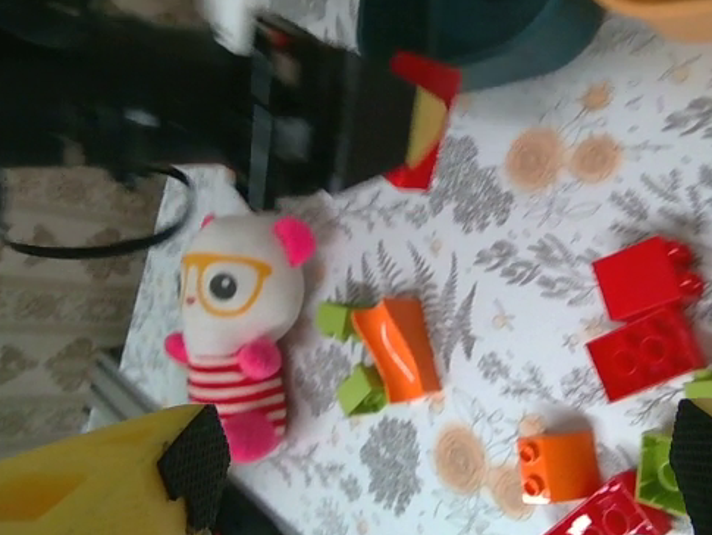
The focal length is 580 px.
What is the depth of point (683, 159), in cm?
30.5
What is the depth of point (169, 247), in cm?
65.3
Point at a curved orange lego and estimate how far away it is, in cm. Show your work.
Location: (391, 328)
Edges: (382, 301), (415, 398)
Size in the image = √((415 − 382)² + (398 − 301)²) = 102 px
Physical size ≈ 6.7 cm
Distance from the camera = focal length × physical size ÷ size in the image = 580 × 6.7 ÷ 102 = 38.1 cm
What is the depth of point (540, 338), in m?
0.34
